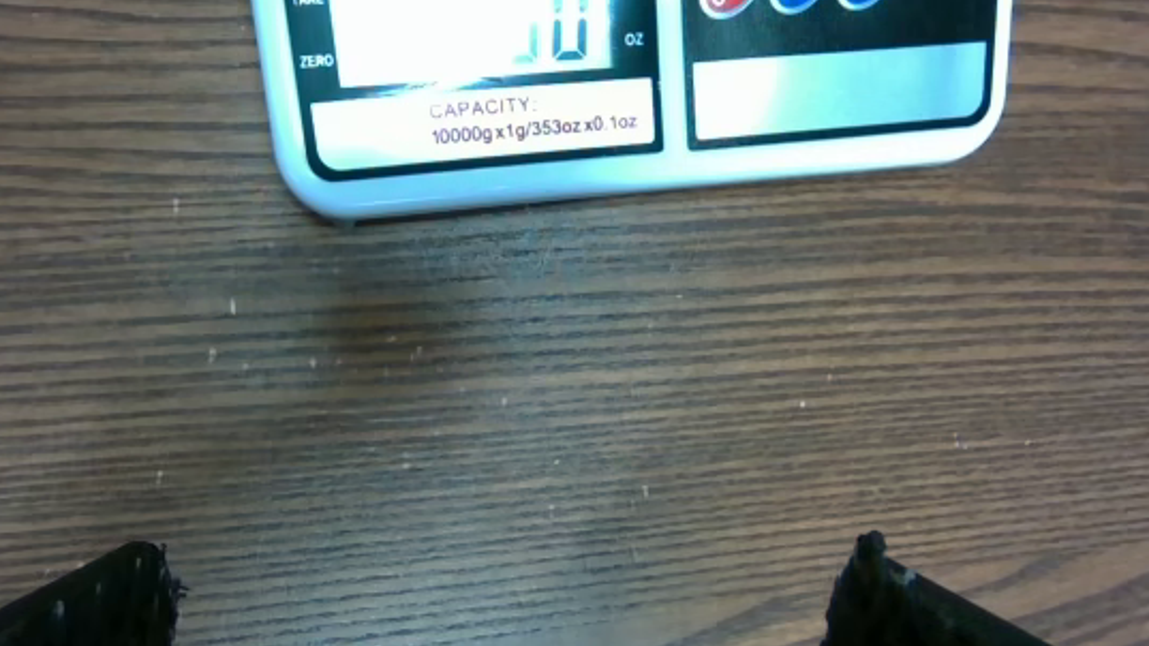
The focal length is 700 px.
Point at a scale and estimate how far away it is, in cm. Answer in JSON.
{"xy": [533, 78], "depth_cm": 13.1}
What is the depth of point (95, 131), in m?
0.136
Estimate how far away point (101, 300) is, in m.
0.139
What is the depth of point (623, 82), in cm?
13.4
